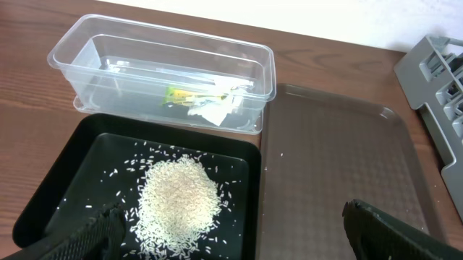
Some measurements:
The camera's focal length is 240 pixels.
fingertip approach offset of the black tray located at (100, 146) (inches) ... 9.5
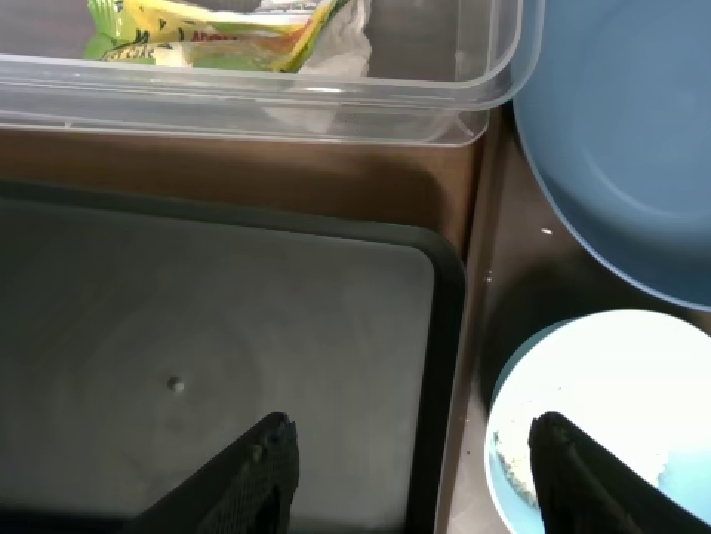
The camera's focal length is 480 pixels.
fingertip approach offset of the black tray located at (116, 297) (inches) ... 5.3
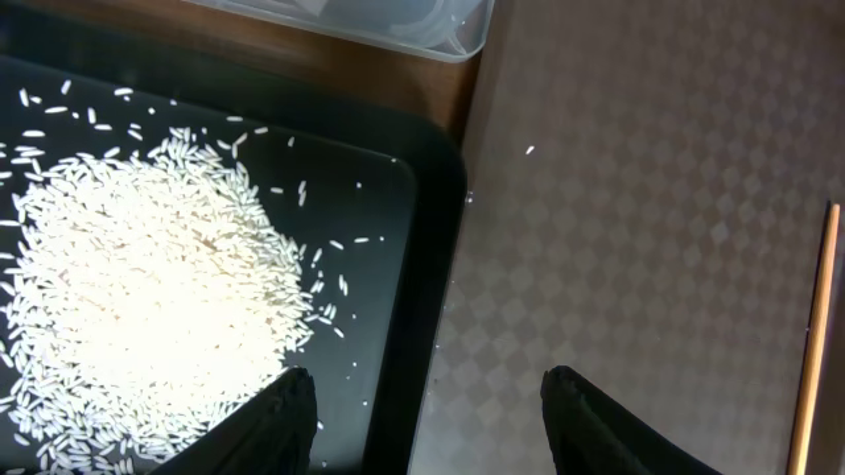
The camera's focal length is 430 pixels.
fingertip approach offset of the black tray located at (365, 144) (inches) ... 4.9
